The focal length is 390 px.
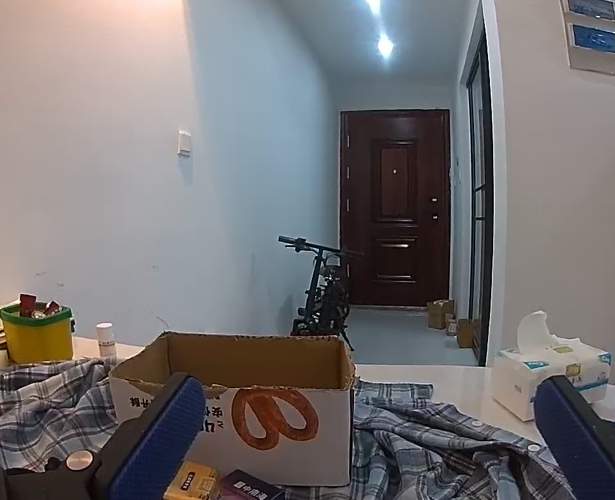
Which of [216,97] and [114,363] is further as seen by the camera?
[216,97]

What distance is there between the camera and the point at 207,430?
28.9 centimetres

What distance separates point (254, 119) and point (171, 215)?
91.6 centimetres

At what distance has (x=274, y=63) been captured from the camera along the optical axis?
230.9cm

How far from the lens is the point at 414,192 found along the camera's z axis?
402.5 centimetres

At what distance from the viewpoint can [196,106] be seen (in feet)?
5.053

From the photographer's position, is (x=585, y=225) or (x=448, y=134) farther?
(x=448, y=134)

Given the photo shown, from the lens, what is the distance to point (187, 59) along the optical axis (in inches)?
56.33

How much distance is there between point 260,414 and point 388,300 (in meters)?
3.998

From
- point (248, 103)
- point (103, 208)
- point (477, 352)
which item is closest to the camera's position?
point (103, 208)

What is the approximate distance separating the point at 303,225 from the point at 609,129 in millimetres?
2232

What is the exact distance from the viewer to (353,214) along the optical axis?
422.5 cm

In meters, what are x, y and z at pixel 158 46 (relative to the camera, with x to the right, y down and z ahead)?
(-0.574, -0.740, 1.239)

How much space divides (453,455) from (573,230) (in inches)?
54.50

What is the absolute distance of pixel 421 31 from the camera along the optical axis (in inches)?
102.54

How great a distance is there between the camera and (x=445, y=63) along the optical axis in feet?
10.415

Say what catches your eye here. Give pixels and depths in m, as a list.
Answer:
- yellow tub [36,332]: 0.500 m
- open cardboard box [265,412]: 0.282 m
- bicycle [322,290]: 2.459 m
- gold pack [189,488]: 0.223 m
- purple box [251,494]: 0.251 m
- tissue box [524,380]: 0.363 m

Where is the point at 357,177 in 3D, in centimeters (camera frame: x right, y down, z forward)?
(53.1, -78.9, 418.4)
